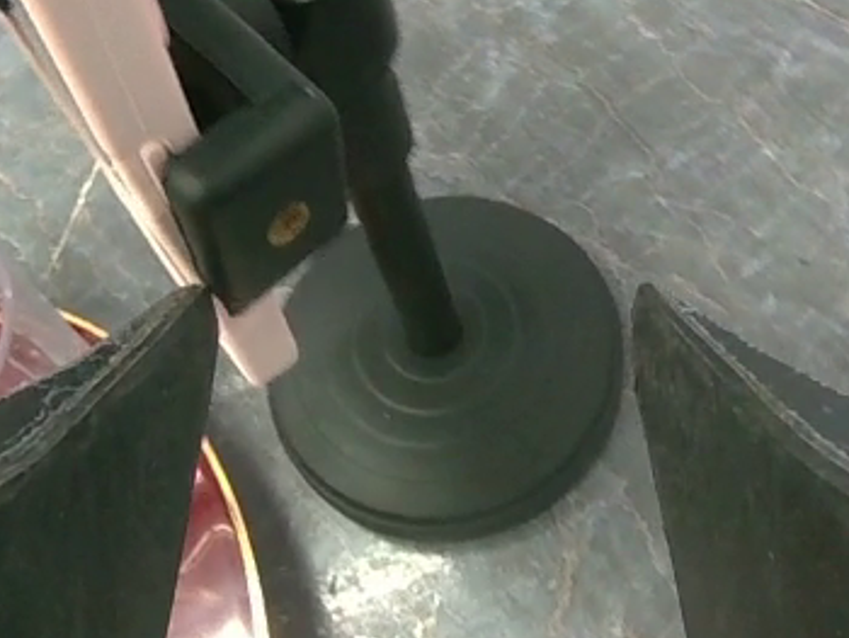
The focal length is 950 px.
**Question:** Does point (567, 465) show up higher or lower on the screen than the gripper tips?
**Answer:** lower

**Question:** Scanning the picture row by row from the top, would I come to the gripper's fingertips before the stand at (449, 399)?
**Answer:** yes

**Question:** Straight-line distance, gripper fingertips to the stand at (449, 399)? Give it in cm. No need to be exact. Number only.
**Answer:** 14

